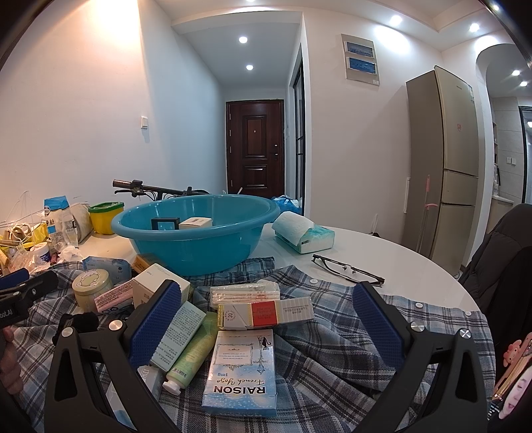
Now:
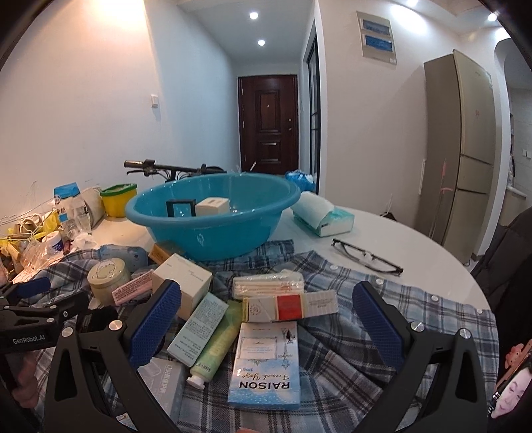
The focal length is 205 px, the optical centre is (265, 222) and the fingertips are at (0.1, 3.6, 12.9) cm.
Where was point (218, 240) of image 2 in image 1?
[199, 255]
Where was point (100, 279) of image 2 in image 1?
[84, 287]
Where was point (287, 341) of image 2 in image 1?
[263, 348]
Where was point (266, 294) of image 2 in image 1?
[241, 302]
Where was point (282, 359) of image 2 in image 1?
[257, 365]
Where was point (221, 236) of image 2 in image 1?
[202, 250]
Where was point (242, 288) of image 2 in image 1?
[218, 297]
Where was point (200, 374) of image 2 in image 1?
[176, 379]
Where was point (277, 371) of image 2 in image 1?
[252, 376]
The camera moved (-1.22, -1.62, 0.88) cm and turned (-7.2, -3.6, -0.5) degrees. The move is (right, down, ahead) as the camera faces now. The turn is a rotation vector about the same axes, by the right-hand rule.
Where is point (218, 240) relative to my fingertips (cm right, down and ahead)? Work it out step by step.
In image 1: (199, 255)
Lens distortion: too large to triangulate
Estimated depth: about 28.7 cm
Right of the camera = (x - centre x) * depth / focal length = (218 - 265) * 28.7 / 205 = -6.6 cm
Down from the camera = (y - centre y) * depth / focal length = (240 - 222) * 28.7 / 205 = 2.5 cm
From the fingertips = (right, down, depth) - fingertips = (-6.6, 2.5, 28.7) - (0.1, 3.6, 12.9) = (-6.7, -1.1, 15.8) cm
If I closed now, would that point be between the fingertips? no
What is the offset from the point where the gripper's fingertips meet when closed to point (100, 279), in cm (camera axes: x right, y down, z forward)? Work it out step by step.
In image 1: (84, 287)
Lens distortion: too large to triangulate
Estimated depth: about 20.4 cm
Right of the camera: about -22.5 cm
Down from the camera: about 7.8 cm
From the fingertips = (right, down, depth) - fingertips = (-22.5, 7.8, 20.4) - (0.1, 3.6, 12.9) = (-22.6, 4.2, 7.5) cm
If I closed now, would that point be between the fingertips? no
